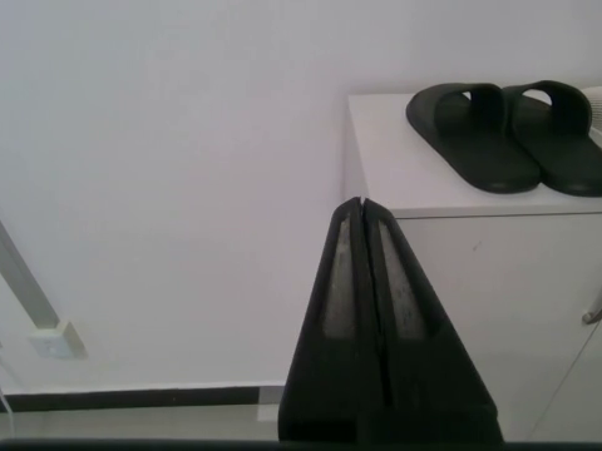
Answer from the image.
* **range to the cabinet at (493, 251) (centimeters):** 28
* **farther target (point (257, 134), point (198, 287)):** point (198, 287)
* **real distance point (138, 115) to the cabinet at (493, 251) (centimeters):** 39
